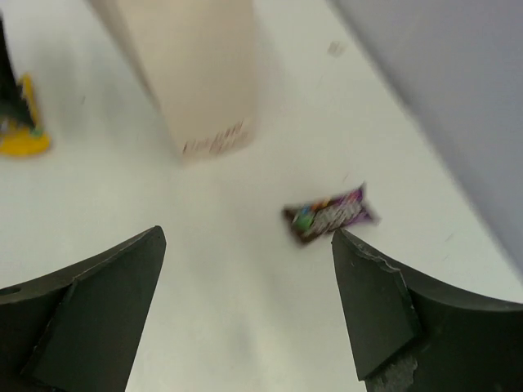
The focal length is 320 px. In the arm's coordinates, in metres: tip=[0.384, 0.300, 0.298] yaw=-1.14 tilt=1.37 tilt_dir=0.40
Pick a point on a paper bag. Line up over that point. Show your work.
Paper bag: at (200, 73)
Going straight down, the gripper lands at: (218, 315)
Gap right in the image: about -0.042 m
Gap up in the image: about 0.205 m
Image right, in the arm's axes = (cos(yaw), sin(yaw)) = (cos(-1.14), sin(-1.14)) = (0.418, -0.909)
Image up, in the arm's axes = (-sin(yaw), cos(yaw)) = (0.909, 0.418)
Move = gap right * image right + gap up * image up = -0.042 * (0.418, -0.909) + 0.205 * (0.909, 0.418) = (0.169, 0.124) m
New position = tip + move = (0.384, 0.300) + (0.169, 0.124) = (0.553, 0.424) m
Length of the move = sqrt(0.169^2 + 0.124^2) = 0.210 m
Lined up to begin with (within 0.02 m)? 0.210 >= 0.02, so no
